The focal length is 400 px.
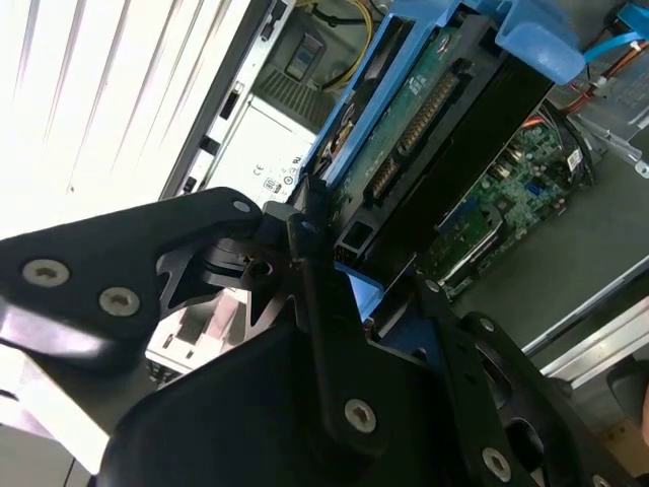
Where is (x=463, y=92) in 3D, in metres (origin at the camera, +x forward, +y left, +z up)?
(0.104, -0.037, 0.039)

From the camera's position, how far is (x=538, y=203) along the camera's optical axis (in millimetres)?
445

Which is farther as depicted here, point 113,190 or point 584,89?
point 113,190

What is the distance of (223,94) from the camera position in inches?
10.11

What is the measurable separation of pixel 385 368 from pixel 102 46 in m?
0.459

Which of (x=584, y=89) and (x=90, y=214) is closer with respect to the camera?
(x=584, y=89)

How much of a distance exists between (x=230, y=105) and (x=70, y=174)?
1.092 feet

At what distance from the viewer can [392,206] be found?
119 millimetres

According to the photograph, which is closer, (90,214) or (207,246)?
(207,246)

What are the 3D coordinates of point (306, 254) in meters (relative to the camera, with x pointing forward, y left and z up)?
(0.101, 0.004, -0.003)

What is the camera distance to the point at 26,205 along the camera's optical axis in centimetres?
51.3

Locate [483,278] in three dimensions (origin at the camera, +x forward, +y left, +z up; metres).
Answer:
(0.494, -0.198, -0.045)

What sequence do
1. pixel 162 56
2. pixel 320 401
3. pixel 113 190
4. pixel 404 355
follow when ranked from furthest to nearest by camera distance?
1. pixel 113 190
2. pixel 162 56
3. pixel 404 355
4. pixel 320 401

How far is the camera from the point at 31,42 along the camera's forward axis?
0.407 m

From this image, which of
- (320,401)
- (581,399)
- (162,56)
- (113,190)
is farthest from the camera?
(581,399)

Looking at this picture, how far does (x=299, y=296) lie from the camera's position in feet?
0.288

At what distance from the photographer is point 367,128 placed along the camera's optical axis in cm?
13.4

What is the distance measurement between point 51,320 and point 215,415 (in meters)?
0.029

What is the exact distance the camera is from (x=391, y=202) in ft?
0.388

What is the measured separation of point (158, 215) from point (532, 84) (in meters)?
0.097

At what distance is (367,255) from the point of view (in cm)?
12.5

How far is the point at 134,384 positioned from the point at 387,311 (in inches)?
3.13

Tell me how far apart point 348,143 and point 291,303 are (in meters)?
0.074
